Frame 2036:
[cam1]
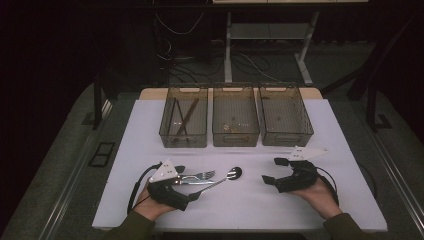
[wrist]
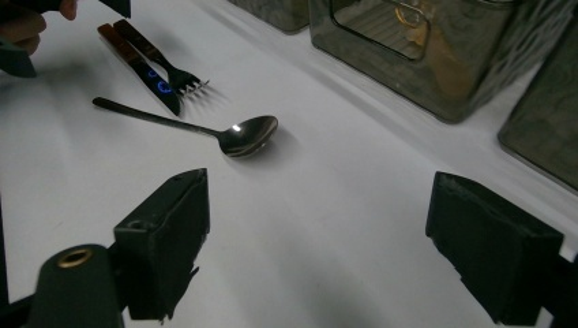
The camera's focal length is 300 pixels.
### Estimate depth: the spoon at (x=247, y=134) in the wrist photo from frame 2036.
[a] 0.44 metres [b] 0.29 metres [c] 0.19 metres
[c]

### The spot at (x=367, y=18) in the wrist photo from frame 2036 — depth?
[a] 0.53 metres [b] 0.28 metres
[b]

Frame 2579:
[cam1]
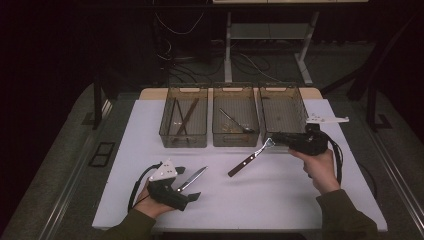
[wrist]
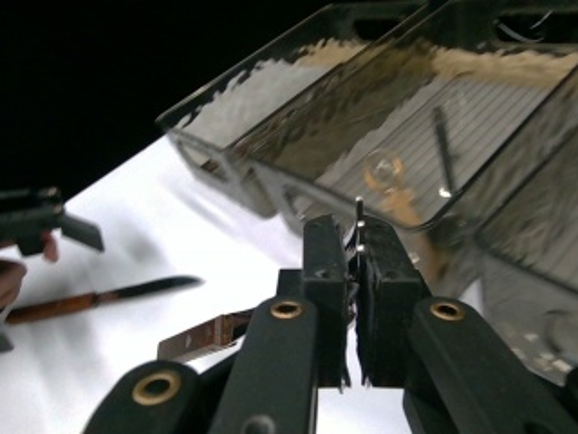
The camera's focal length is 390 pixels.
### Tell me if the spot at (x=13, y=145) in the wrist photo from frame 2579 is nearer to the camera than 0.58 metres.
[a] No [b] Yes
[a]

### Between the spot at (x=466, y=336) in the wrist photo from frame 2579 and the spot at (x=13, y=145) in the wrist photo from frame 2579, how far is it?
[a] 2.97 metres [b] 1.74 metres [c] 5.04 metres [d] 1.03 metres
[d]

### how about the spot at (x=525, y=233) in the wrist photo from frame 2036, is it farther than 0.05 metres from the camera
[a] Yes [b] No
[a]

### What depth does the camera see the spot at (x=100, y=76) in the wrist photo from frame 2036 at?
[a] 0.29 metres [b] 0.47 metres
[a]

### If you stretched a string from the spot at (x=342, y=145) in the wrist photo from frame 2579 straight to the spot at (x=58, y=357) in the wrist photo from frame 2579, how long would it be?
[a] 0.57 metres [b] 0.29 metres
[b]

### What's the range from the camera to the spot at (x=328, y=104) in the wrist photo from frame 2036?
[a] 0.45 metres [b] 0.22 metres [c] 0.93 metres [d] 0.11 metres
[b]

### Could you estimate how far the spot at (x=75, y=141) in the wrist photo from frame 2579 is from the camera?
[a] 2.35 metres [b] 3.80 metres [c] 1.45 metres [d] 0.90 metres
[d]

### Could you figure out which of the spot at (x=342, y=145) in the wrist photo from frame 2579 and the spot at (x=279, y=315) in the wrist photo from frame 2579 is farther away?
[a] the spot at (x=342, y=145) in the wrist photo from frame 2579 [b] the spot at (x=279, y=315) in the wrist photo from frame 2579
[a]

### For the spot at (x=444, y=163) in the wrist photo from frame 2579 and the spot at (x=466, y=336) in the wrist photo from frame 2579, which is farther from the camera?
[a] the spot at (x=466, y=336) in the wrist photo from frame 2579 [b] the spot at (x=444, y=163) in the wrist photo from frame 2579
[b]

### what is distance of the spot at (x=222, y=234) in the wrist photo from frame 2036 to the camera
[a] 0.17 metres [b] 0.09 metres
[a]

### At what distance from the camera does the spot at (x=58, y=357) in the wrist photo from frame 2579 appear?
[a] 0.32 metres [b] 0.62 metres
[a]

